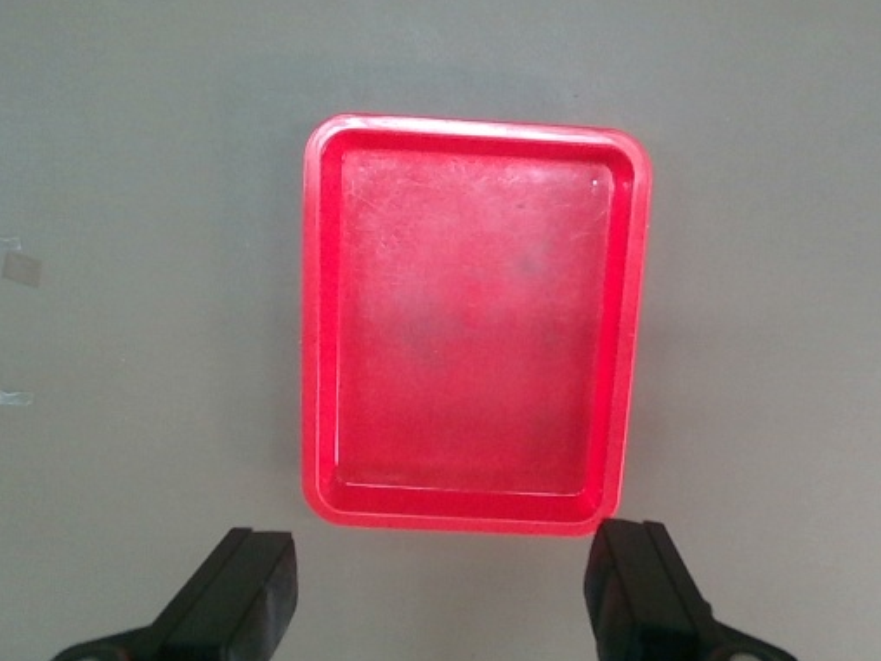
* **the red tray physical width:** 26 cm
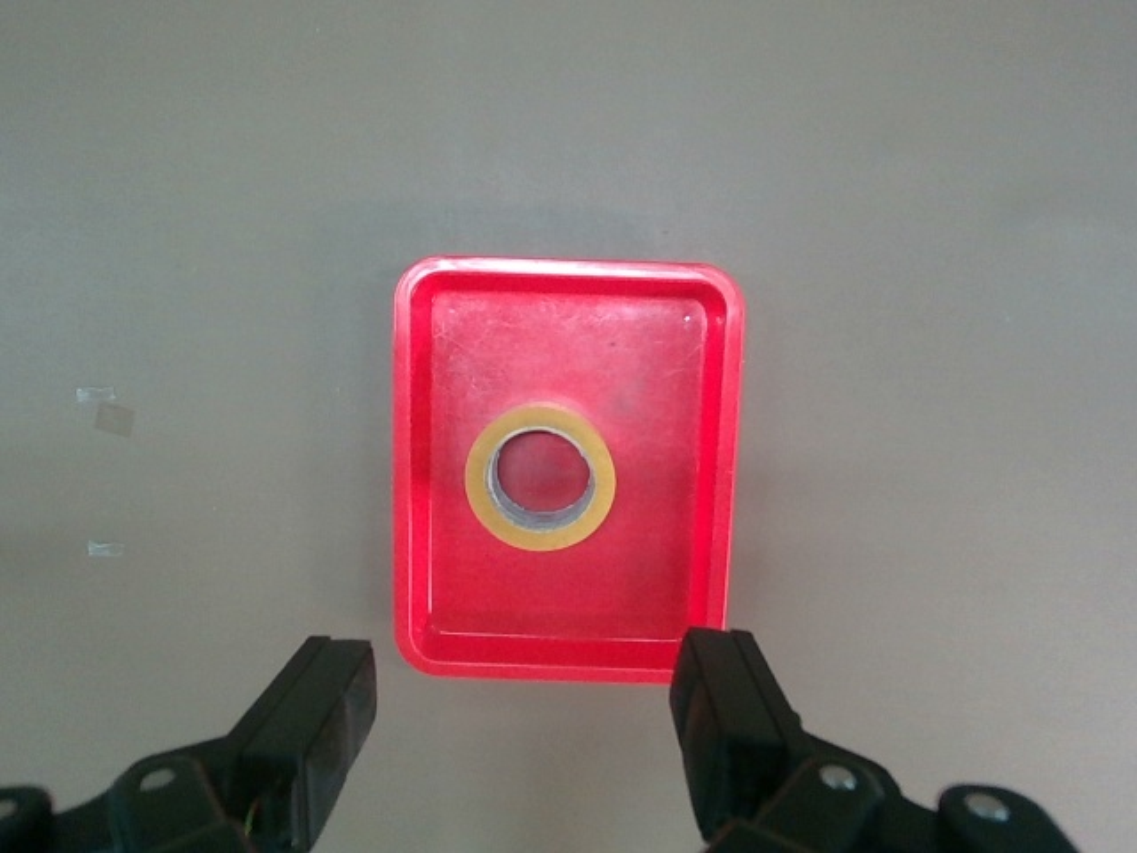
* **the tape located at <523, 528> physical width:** 11 cm
